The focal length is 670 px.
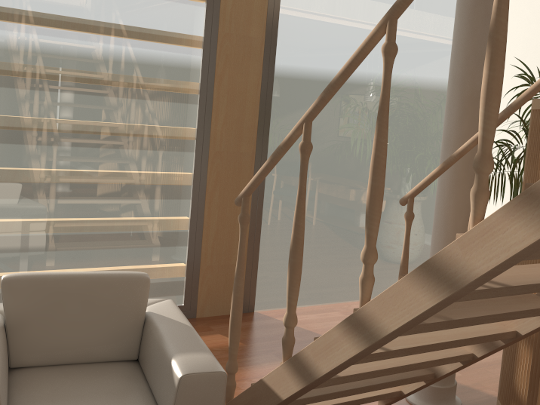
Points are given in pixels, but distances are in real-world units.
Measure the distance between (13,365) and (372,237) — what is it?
1.53 metres

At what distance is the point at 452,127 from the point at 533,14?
10.9 feet

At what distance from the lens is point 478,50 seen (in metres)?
3.27

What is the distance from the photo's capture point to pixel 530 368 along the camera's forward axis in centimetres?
295

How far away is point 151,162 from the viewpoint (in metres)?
4.37

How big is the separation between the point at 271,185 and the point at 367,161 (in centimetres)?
89

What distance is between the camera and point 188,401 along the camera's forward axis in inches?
90.5

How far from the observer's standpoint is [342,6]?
4.92 metres

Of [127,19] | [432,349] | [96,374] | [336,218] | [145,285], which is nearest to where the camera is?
[432,349]

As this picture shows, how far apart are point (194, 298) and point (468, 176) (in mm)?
2173

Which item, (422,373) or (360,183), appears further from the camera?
(360,183)

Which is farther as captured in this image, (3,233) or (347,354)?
(3,233)

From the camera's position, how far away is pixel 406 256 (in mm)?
3311

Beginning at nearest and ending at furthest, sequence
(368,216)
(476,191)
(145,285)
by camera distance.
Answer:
(476,191), (368,216), (145,285)

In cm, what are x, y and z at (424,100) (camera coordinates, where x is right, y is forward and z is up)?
(129, 548, 85)

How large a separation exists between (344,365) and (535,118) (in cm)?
161

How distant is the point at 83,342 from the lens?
2.76 metres

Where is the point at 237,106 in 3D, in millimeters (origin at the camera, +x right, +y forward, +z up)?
(-226, 4607, 661)

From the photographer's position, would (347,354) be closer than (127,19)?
Yes

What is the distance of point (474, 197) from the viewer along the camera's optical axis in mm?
1701

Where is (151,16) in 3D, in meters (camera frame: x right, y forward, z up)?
(-0.75, 4.21, 1.17)

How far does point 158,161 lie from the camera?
439cm

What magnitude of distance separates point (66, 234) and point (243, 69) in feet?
5.19
